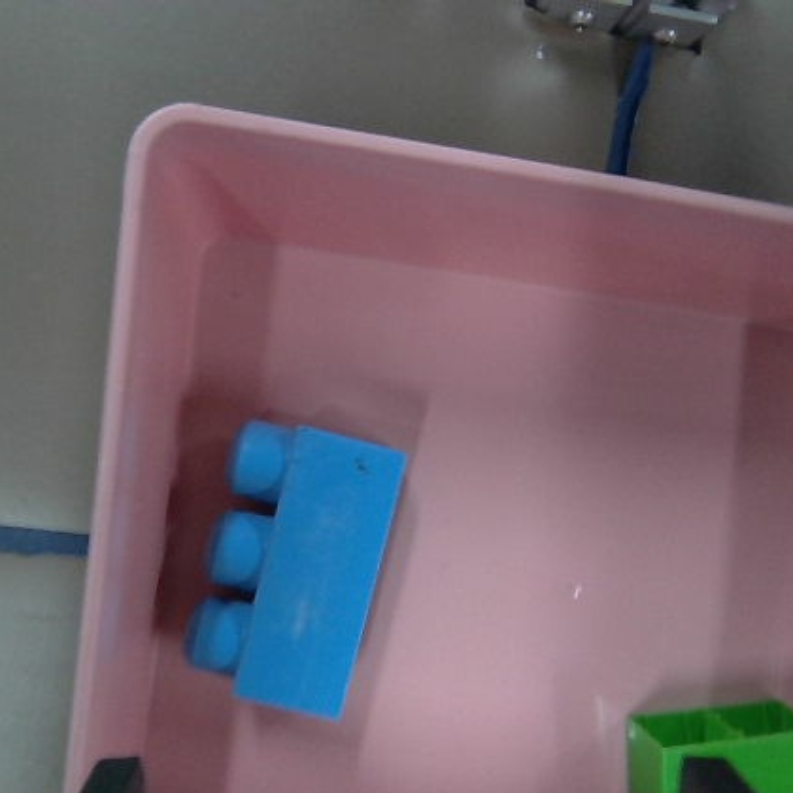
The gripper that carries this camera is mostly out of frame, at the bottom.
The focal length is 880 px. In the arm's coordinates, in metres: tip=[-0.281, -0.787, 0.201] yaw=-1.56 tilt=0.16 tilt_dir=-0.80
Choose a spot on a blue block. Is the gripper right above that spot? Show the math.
Blue block: at (310, 557)
Going straight down, the gripper lands at: (342, 623)
Offset right in the picture ≈ -0.011 m
Offset up in the picture ≈ 0.023 m
Picture right, in the arm's axes = (cos(yaw), sin(yaw)) = (cos(-1.56), sin(-1.56)) = (0.011, -1.000)
Picture up, in the arm's axes = (-sin(yaw), cos(yaw)) = (1.000, 0.011)
Move = offset right · picture right + offset up · picture up = -0.011 · (0.011, -1.000) + 0.023 · (1.000, 0.011) = (0.023, 0.011) m
New position = tip + move = (-0.281, -0.787) + (0.023, 0.011) = (-0.258, -0.776) m
Distance to move = √(0.023² + 0.011²) = 0.025 m
Lined up (within 0.02 m)? 0.025 ≥ 0.02, so no
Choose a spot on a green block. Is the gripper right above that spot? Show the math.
Green block: at (771, 744)
Going straight down, the gripper lands at: (342, 623)
Offset right in the picture ≈ 0.156 m
Offset up in the picture ≈ -0.051 m
Picture right, in the arm's axes = (cos(yaw), sin(yaw)) = (cos(-1.56), sin(-1.56)) = (0.011, -1.000)
Picture up, in the arm's axes = (-sin(yaw), cos(yaw)) = (1.000, 0.011)
Move = offset right · picture right + offset up · picture up = 0.156 · (0.011, -1.000) + (-0.051) · (1.000, 0.011) = (-0.049, -0.157) m
New position = tip + move = (-0.281, -0.787) + (-0.049, -0.157) = (-0.330, -0.944) m
Distance to move = √((-0.049)² + (-0.157)²) = 0.164 m
Lined up (within 0.02 m)? 0.164 ≥ 0.02, so no
